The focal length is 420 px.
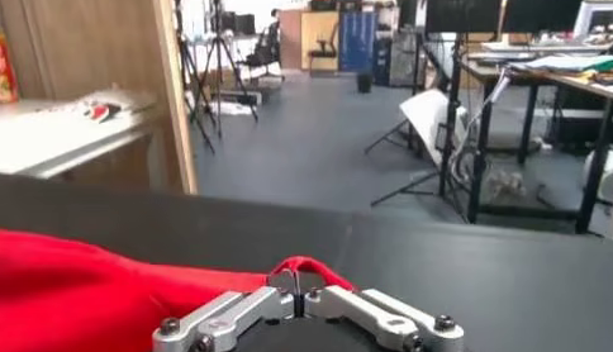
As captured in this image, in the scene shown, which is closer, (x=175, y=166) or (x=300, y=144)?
(x=175, y=166)

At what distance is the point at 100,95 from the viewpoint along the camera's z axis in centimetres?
112.2

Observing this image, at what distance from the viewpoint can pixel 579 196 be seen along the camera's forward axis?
2545 millimetres

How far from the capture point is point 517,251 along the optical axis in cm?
42.1

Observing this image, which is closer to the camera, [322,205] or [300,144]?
[322,205]

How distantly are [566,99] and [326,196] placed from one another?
225.1 cm

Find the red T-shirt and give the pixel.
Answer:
(304,267)

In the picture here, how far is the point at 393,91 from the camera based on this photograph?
19.008 ft

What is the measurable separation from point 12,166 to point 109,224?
41.0 centimetres

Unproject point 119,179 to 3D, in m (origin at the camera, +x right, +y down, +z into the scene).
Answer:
(-0.598, 0.011, 1.287)

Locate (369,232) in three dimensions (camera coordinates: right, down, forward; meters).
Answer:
(0.066, 0.061, 0.455)

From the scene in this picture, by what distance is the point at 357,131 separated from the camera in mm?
3995

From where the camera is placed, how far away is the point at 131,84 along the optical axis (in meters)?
1.42

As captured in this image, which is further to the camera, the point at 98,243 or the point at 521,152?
the point at 521,152

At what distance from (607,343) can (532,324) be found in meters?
0.04

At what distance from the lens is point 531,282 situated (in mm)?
373

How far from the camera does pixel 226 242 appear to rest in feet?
1.44

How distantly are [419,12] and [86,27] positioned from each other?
207.2cm
